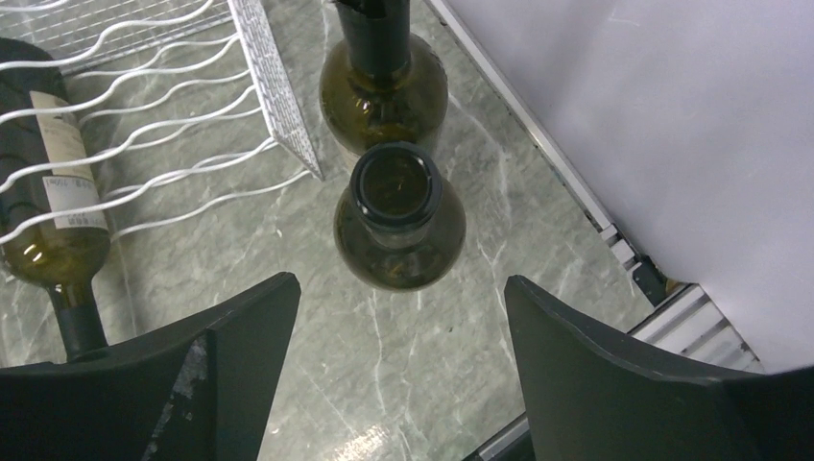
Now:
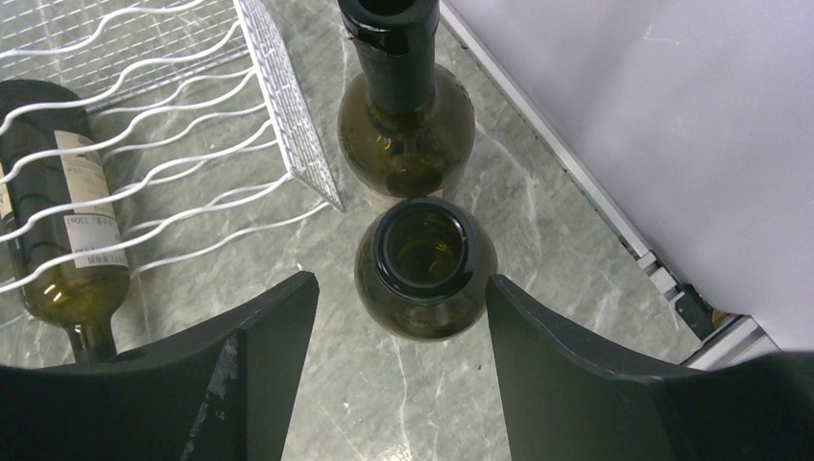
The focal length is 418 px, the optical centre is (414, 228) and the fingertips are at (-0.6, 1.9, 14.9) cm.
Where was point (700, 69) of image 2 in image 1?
[657, 50]
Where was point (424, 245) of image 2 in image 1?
[395, 183]
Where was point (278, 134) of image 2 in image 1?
[261, 99]
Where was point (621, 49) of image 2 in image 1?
[588, 29]
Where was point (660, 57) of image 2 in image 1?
[623, 37]
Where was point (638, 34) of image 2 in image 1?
[604, 15]
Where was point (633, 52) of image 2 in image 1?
[599, 32]
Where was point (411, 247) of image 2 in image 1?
[384, 186]
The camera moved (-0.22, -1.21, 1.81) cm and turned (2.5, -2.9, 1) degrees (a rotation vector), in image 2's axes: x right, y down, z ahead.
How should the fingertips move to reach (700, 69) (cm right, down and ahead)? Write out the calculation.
Same point in image 1: (657, 50)
Lens distortion: small
Without the rotation = (657, 50) rotated by (-2.5, 2.9, -1) degrees = (678, 62)
Parallax in x = 678 − 700 = -22 px
Pixels from centre = 678 − 414 = 264 px
Depth = (focal length × move right − pixels from centre × move ahead) ÷ parallax = (418 × (-0.22) − 264 × 1.81) ÷ (-22) = (-91.96 − 477.84) ÷ (-22) = -569.8 ÷ (-22) = 25.9 cm
Right of the camera ≈ 18.0 cm
Down from the camera ≈ -10.0 cm
Offset = (right, down, depth) − fingertips = (18.0, -10.0, 25.9) − (-0.6, 1.9, 14.9) = (18.6, -11.9, 11.0) cm
Is that point where the fingertips would close? no
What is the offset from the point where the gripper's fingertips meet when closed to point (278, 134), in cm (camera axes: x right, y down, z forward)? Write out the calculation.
Same point in image 1: (261, 99)
Lens distortion: small, but there's too little parallax to triangulate reliably
Depth by eye ≈ 26.1 cm
Right of the camera = (x − centre x) × depth ÷ focal length = (278 − 414) × 26.1 ÷ 418 = -8.5 cm
Down from the camera = (y − centre y) × depth ÷ focal length = (134 − 228) × 26.1 ÷ 418 = -5.9 cm
Offset = (right, down, depth) − fingertips = (-8.5, -5.9, 26.1) − (-0.6, 1.9, 14.9) = (-7.9, -7.8, 11.2) cm
Is that point where the fingertips would close? no
